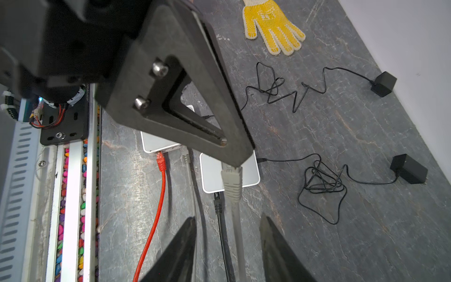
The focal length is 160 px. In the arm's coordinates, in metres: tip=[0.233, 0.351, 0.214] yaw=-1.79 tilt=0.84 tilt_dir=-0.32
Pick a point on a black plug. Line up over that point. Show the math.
Black plug: pixel (217, 202)
Spot straight below the gripper: (213, 208)
Error right in the image ≈ 0.006 m
Error up in the image ≈ 0.010 m
Image right, in the arm's axes = (cos(yaw), sin(yaw)) = (cos(-1.79), sin(-1.79)) = (-0.217, -0.976)
Image up, in the arm's axes = (-sin(yaw), cos(yaw)) = (0.976, -0.217)
Move = error right × image right + error up × image up = 0.006 × (-0.217, -0.976) + 0.010 × (0.976, -0.217) = (0.008, -0.008) m
Target = tip + move = (0.233, 0.351) + (0.008, -0.008) = (0.241, 0.343) m
Distance to move = √(0.008² + (-0.008)²) = 0.011 m
Lined up before the move (within 0.02 m)? 0.011 < 0.02, so yes
